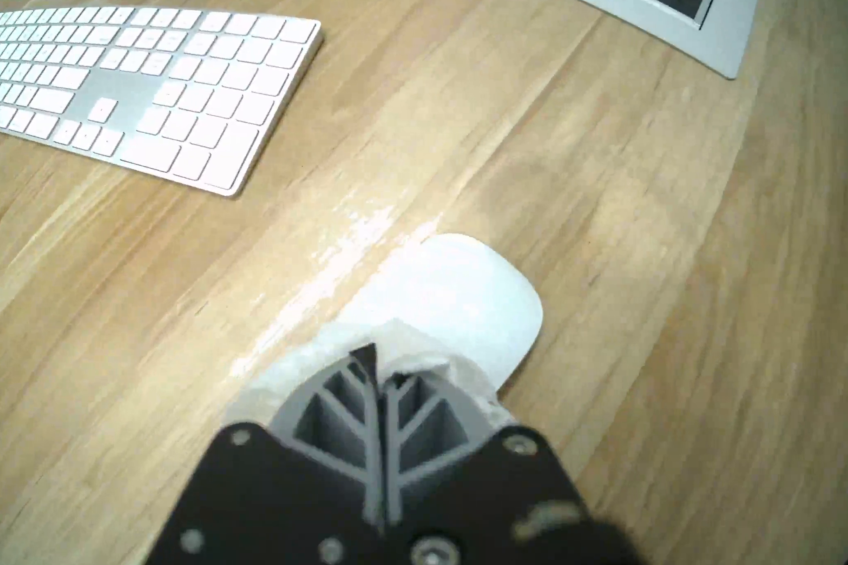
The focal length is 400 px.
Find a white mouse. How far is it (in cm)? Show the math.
Position in the image: (451, 287)
Edge pixels: (380, 269), (536, 337)
Size in the image = √((536 − 380)² + (337 − 269)²) = 170 px
Physical size ≈ 6.2 cm
Depth = focal length × physical size / size in the image = 400 × 6.2 / 170 = 14.6 cm
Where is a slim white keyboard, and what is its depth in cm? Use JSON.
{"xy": [177, 94], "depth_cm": 20.8}
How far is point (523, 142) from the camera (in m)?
0.184
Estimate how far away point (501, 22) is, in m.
0.214
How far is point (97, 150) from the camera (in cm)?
20.3
